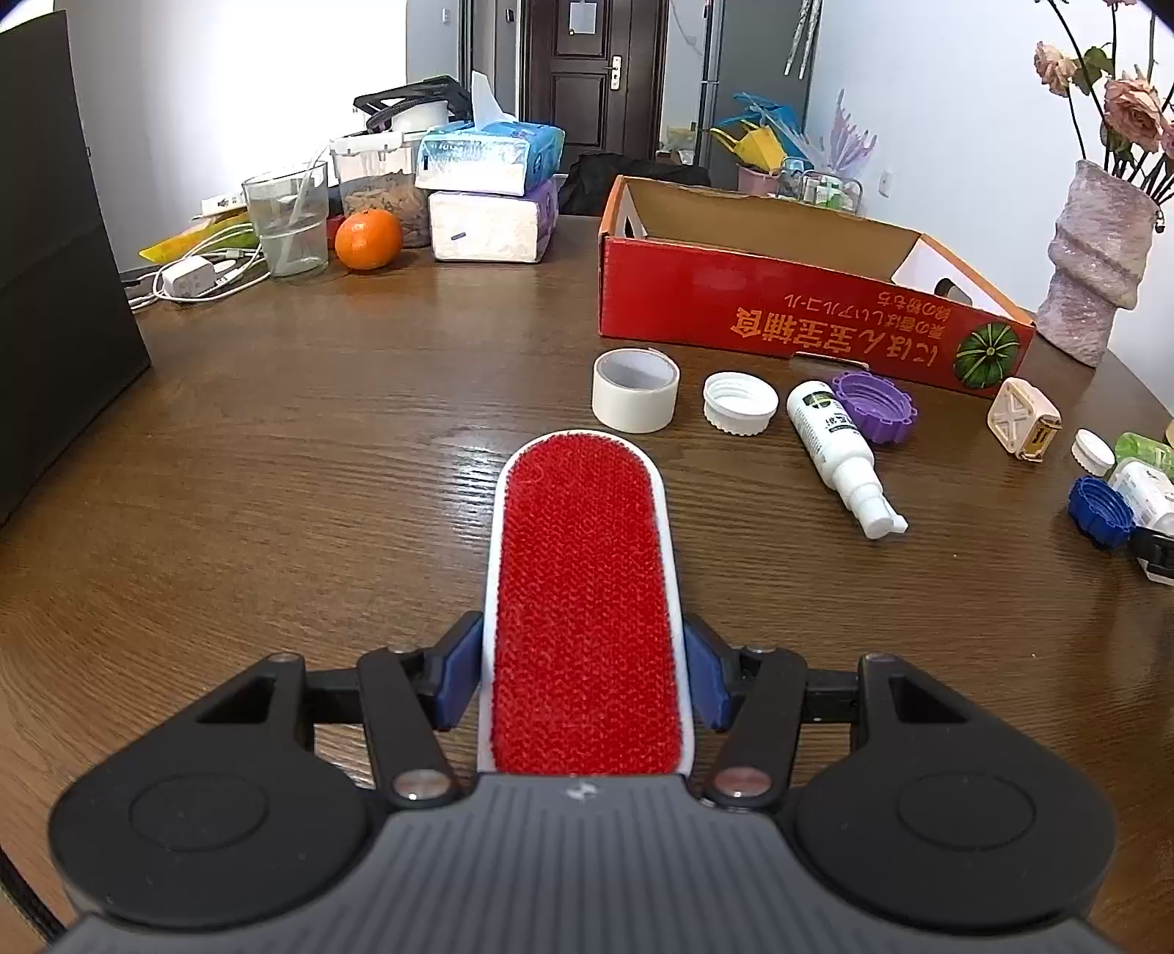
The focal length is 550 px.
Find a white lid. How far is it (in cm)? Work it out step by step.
Location: (739, 402)
Edges: (703, 395), (774, 413)
Apparent size = √((774 − 703)² + (413 − 395)²) = 73 px
Real size ≈ 3.8 cm
Distance from the camera = focal length × real size / apparent size = 550 × 3.8 / 73 = 28.6 cm
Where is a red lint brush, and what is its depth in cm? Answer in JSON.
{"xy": [585, 680], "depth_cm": 12.6}
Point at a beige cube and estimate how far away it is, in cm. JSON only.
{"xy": [1025, 422], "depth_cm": 27.0}
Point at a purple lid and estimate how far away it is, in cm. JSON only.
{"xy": [874, 402], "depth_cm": 29.0}
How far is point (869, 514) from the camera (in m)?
0.216
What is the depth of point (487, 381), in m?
0.310
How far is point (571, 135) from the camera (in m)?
3.876
